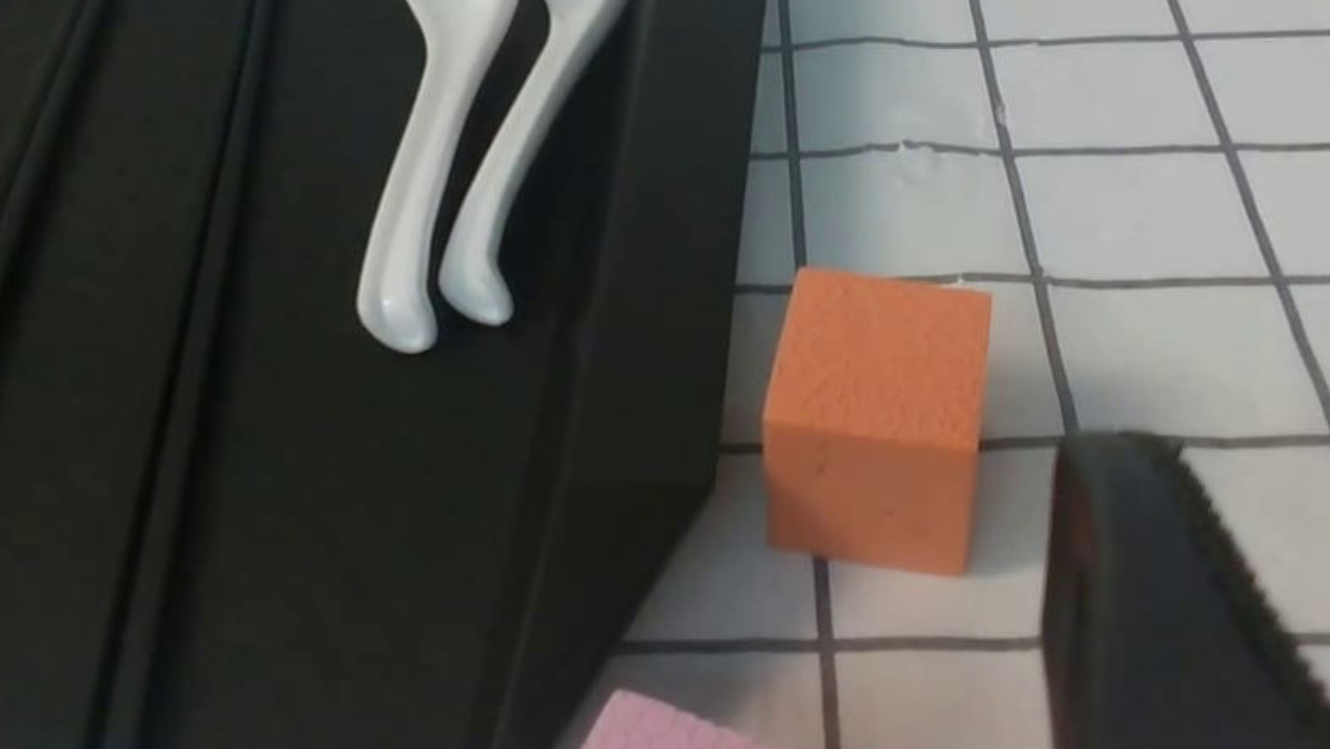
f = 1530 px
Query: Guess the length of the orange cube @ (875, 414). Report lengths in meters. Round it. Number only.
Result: 0.05
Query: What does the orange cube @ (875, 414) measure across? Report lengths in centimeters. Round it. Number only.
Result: 4
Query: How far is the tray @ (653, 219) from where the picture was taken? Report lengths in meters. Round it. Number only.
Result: 0.30
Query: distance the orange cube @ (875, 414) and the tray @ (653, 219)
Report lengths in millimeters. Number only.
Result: 72
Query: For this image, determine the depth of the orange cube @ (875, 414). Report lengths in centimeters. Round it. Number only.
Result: 25
